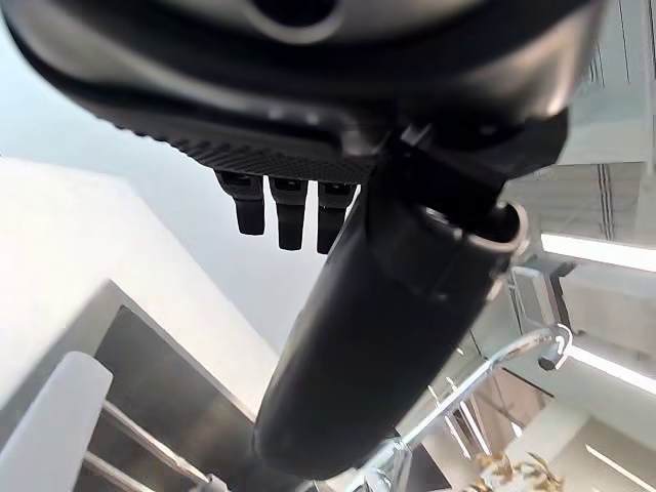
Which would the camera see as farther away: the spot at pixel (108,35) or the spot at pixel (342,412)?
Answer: the spot at pixel (342,412)
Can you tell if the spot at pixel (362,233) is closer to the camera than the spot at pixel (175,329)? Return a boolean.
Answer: true
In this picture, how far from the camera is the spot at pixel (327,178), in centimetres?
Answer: 8.3 cm
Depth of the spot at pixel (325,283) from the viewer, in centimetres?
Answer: 6.8 cm
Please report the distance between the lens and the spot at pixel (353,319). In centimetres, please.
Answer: 6.3 cm
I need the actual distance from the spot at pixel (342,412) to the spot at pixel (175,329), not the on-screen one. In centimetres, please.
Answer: 41.3 cm
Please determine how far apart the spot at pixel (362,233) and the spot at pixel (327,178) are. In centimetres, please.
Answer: 2.9 cm
